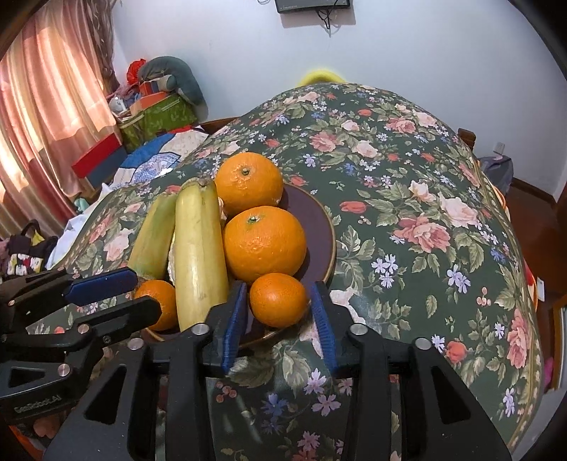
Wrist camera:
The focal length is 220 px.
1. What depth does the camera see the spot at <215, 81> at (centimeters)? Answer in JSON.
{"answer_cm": 121.5}
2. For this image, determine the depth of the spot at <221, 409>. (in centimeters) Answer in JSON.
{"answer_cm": 10.4}
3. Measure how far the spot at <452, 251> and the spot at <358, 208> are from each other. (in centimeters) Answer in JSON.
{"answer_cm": 10.4}
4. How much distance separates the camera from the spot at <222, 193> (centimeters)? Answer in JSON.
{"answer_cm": 19.0}
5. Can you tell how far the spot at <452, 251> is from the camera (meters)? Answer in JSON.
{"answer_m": 0.149}
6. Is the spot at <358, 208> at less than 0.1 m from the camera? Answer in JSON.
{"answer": false}
